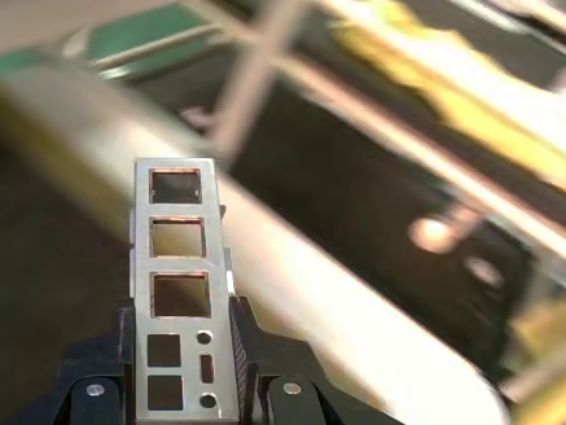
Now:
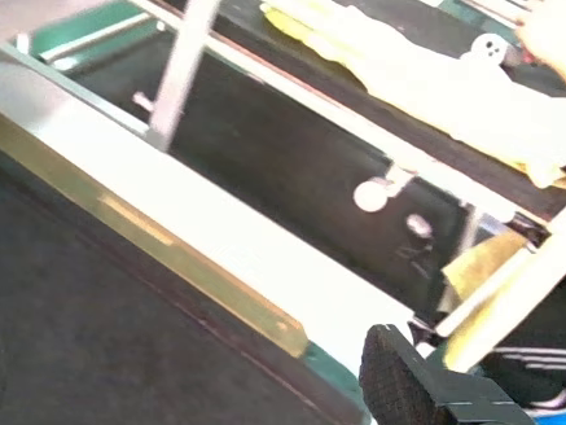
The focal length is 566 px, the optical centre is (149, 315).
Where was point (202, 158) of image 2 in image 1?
[257, 179]
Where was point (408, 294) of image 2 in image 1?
[468, 346]
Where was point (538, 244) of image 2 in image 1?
out of view
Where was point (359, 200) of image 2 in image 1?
[418, 237]
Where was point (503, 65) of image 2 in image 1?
out of view
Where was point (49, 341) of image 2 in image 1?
hidden
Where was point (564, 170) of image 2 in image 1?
out of view
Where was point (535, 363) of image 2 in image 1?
out of view
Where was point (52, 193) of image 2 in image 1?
[96, 219]
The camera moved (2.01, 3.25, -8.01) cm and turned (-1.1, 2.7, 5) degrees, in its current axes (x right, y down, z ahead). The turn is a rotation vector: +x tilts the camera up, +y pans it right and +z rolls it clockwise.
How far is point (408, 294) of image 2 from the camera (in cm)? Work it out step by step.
Match in image 1: (468, 346)
Lens distortion: small
Corrected for the turn = (468, 346) rotated by (1.1, -2.7, -5) degrees = (435, 308)
Parallax in x = 435 - 408 = 27 px
Pixels from centre = 435 - 149 = 286 px
Depth = (focal length * move right - pixels from centre * move ahead) / parallax = (566 * 2.01 - 286 * (-8.01)) / 27 = (1137.66 - (-2290.86)) / 27 = 3428.52 / 27 = 127.0 cm
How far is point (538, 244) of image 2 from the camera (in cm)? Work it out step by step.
Match in image 1: out of view, so can't triangulate
Estimated depth ~ 91.0 cm
